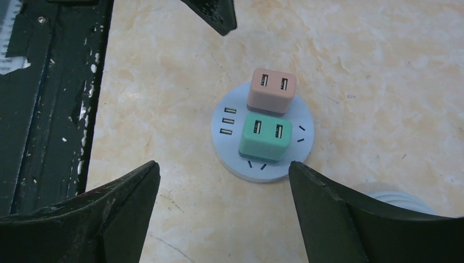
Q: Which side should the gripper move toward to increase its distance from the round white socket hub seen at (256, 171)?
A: left
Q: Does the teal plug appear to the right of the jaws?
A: yes
